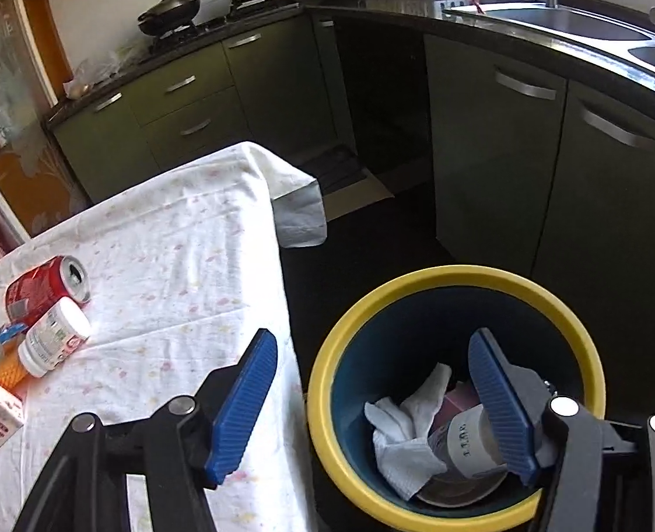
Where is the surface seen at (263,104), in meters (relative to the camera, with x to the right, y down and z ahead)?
(-0.300, -0.711, 1.476)

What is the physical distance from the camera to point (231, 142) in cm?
154.2

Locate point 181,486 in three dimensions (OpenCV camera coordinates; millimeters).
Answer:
(-30, 43, 56)

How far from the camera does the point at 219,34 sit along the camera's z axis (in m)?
1.22

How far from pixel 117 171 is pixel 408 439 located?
1.65 metres

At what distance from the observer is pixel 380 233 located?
4.279ft

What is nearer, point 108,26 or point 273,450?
point 273,450

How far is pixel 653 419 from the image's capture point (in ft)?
0.18

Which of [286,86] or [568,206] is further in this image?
[286,86]

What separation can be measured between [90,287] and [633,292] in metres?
0.75

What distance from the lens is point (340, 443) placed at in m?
0.25

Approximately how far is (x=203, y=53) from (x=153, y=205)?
1.19m

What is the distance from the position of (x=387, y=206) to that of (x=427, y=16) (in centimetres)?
84.0

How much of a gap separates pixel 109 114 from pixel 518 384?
1.69m

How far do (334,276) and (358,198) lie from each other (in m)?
0.42

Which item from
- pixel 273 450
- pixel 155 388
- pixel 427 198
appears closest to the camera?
pixel 273 450

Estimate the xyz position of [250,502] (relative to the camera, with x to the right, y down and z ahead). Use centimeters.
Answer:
(-5.1, 14.3, 18.0)

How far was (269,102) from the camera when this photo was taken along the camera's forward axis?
1.48m

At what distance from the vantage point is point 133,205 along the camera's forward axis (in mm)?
423

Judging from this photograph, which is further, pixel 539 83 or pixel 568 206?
pixel 568 206

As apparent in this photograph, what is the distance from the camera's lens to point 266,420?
0.23 metres

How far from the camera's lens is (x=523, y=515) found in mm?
165

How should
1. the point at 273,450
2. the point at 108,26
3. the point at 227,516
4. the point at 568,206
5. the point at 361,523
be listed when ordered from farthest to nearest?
the point at 108,26
the point at 361,523
the point at 568,206
the point at 273,450
the point at 227,516
